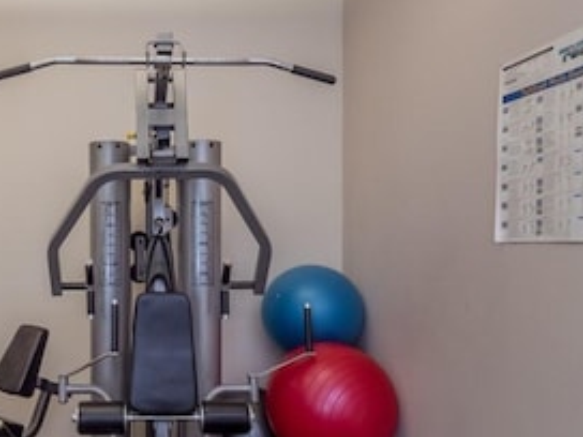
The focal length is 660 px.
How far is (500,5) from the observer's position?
2316mm

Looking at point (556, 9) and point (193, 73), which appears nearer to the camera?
point (556, 9)

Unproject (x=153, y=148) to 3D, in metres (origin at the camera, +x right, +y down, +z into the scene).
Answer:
(-0.53, -0.27, 2.46)

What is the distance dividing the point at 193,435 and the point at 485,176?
4.99 ft

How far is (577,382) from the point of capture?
1995 mm

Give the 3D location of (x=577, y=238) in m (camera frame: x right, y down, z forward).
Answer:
(0.74, 0.05, 1.98)

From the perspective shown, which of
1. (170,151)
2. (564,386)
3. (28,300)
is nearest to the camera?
(564,386)

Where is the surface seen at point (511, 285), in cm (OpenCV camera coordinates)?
(66, 21, 228)

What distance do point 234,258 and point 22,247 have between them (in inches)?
45.6

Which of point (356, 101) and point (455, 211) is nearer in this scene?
point (455, 211)

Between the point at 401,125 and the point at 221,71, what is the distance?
1.11 metres

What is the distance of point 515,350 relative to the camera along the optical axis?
2.26 m

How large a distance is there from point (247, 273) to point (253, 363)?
1.64 feet

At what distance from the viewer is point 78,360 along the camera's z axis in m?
3.42

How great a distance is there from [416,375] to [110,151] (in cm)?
157

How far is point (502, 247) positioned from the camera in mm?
2317

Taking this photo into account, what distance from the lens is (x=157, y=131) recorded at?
247 centimetres

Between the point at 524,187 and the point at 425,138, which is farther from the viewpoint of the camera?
the point at 425,138

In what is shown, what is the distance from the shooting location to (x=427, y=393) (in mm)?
2808

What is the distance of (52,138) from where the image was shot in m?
3.39

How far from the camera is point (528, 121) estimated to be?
218 cm

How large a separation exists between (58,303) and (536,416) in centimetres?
231

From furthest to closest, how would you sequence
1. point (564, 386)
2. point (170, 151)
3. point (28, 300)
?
point (28, 300) > point (170, 151) > point (564, 386)
